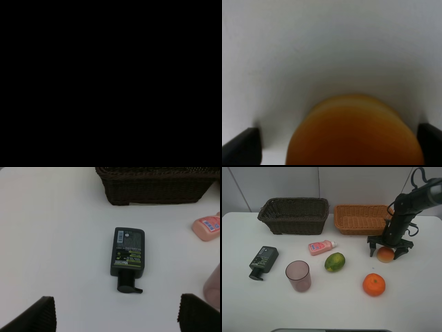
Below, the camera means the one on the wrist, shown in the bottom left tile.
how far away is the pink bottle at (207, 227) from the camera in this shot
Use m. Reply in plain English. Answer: It's about 0.446m away.
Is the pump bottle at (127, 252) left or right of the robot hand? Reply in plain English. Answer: right
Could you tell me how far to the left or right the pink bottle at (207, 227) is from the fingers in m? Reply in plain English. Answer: It's 0.201m to the right.
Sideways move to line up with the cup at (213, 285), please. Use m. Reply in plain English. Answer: 0.171m to the right.
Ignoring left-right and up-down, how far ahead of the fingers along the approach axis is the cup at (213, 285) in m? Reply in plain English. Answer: About 0.204m.
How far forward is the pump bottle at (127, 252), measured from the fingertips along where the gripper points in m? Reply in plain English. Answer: Roughly 0.269m ahead of the tips.
